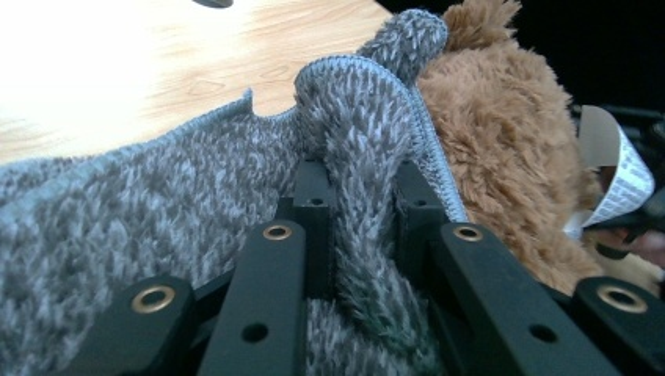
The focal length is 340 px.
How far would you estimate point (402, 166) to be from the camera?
4.05 inches

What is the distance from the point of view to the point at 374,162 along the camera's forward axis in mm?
94

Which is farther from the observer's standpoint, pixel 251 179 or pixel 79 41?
pixel 79 41

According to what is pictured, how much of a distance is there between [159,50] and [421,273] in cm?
29.8

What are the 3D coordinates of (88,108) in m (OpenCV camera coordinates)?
(-0.166, -0.054, 0.229)

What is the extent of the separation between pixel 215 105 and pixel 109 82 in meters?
0.076

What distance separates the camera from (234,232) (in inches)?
4.96

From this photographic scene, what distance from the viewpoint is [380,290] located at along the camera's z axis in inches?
3.22

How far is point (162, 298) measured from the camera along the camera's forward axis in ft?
0.205

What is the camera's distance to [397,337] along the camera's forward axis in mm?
79

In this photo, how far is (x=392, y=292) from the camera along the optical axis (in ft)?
0.269

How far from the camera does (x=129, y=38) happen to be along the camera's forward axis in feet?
0.934

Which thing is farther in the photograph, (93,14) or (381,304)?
(93,14)

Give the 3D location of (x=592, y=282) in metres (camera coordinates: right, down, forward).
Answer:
(0.048, 0.018, 0.063)

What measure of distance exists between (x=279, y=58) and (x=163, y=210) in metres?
0.250

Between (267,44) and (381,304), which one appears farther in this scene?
(267,44)

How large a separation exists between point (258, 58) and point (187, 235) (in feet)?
0.820

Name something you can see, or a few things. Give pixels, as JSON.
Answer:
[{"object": "bear", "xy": [501, 133]}]
